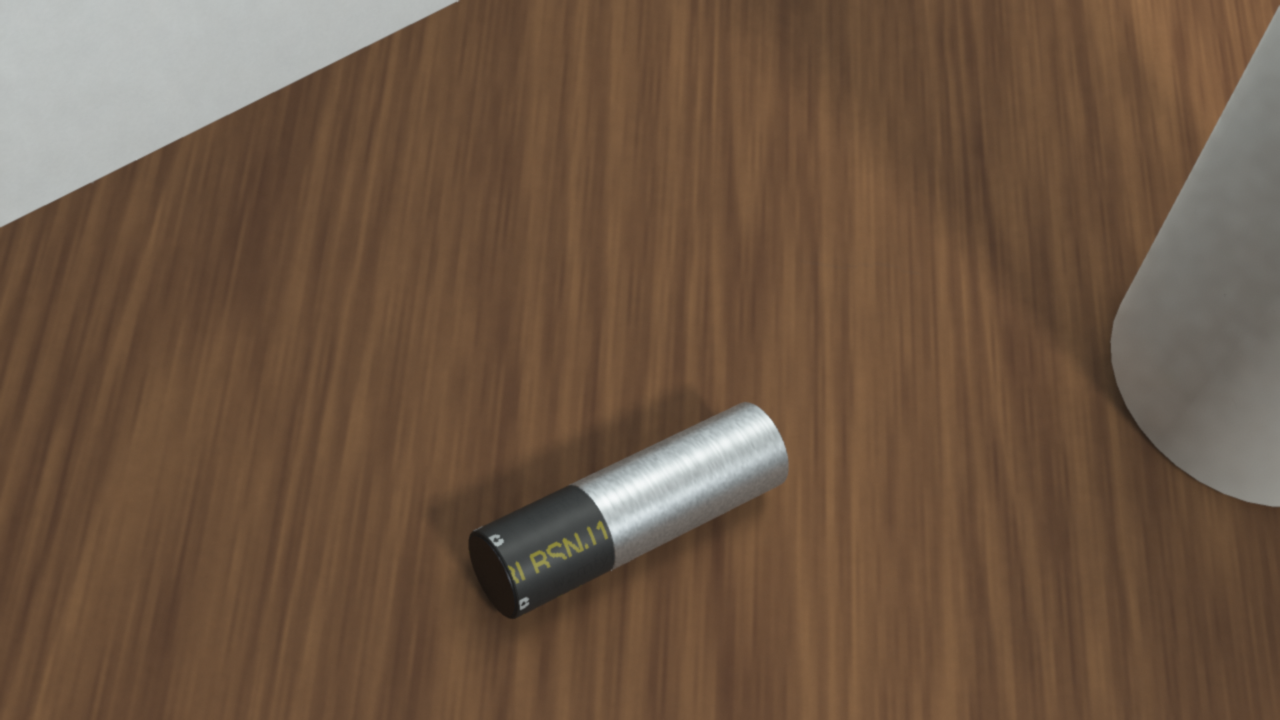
Tell me how wide the battery at 627,509 is. Measure in millimetres. Digits only.
=> 14
If I'm looking through this camera, how far away is the battery at 627,509? Measure in millimetres. Digits only.
=> 289
Tell me how long the battery at 627,509 is, end to end. Measure in millimetres. Digits only.
=> 51
